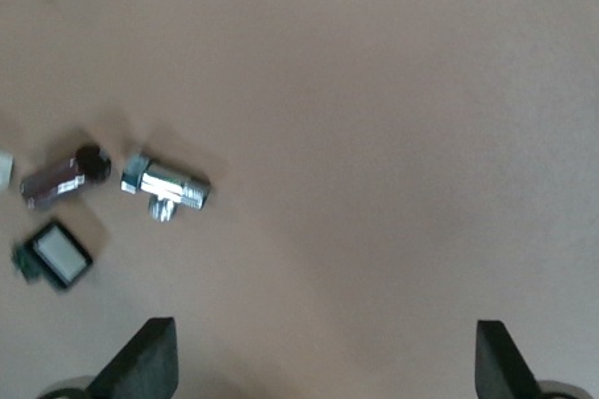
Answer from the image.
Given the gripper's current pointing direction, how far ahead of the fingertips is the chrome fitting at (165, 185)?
About 19.4 cm.
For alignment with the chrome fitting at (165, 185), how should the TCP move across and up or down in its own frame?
Move 12.4 cm to the left and 2.4 cm up.
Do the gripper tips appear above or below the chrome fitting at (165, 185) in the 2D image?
The gripper tips appear below the chrome fitting at (165, 185) in the 2D image.
